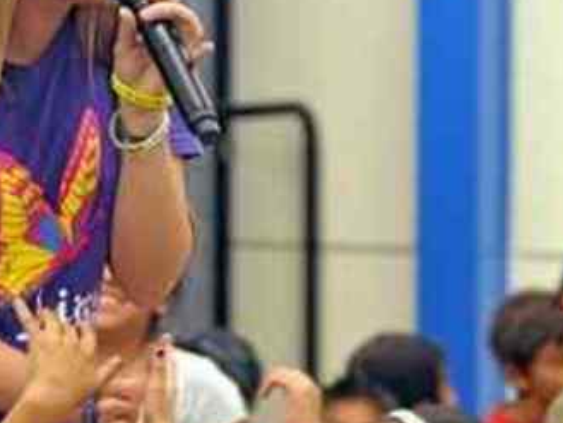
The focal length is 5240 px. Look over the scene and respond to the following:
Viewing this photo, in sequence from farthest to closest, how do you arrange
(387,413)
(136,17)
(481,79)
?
(481,79)
(387,413)
(136,17)

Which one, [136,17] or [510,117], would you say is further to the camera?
[510,117]

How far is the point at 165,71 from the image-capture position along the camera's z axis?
21.9ft

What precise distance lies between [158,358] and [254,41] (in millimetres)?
6777

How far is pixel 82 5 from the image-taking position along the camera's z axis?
22.8ft

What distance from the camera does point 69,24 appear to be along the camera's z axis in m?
6.98

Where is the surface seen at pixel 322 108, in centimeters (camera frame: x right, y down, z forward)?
(11, -27, 1379)

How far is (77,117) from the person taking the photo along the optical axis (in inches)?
272

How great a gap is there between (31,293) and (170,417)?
1.18ft

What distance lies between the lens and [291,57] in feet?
45.6

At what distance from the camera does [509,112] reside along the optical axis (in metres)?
13.4

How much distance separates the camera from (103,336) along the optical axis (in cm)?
914

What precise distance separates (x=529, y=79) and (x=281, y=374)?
214 inches

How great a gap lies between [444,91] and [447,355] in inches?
26.6

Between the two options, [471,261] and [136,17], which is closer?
[136,17]

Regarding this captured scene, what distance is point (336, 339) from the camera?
45.5 ft

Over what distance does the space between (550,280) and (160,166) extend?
21.1ft

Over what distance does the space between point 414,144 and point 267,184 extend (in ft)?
1.82

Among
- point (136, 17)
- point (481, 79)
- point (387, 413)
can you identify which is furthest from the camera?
point (481, 79)

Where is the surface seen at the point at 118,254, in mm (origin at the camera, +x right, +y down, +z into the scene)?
(-217, 57, 7005)

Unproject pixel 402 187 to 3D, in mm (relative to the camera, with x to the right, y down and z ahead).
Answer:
(316, -62, 13634)

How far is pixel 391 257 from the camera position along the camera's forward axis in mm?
13678

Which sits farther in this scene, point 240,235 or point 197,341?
point 240,235
